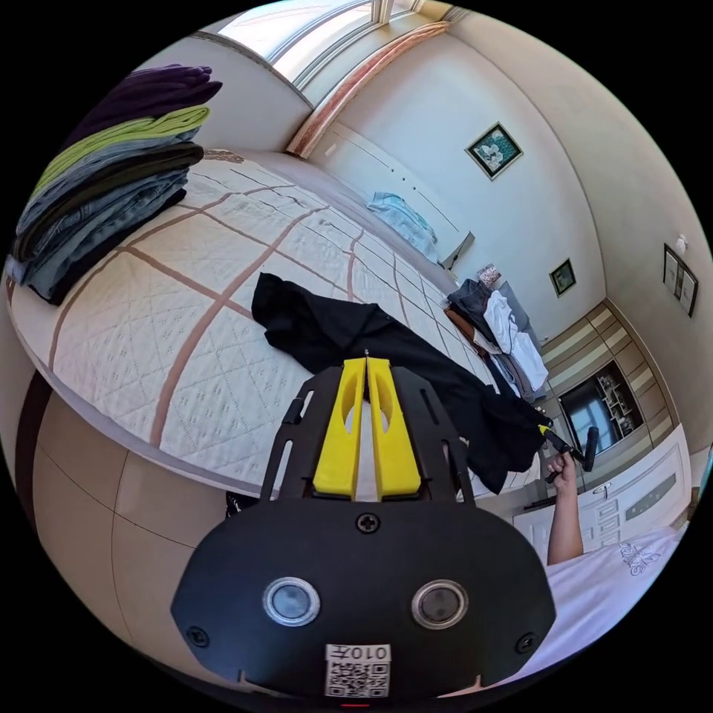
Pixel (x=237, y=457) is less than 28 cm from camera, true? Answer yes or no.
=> yes
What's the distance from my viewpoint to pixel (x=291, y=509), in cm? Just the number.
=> 4.9
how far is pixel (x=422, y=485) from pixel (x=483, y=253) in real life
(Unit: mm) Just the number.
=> 2763
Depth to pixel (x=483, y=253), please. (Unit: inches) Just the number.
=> 78.5
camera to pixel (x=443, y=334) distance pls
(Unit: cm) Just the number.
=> 67.0
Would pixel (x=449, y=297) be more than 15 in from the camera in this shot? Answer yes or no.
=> yes
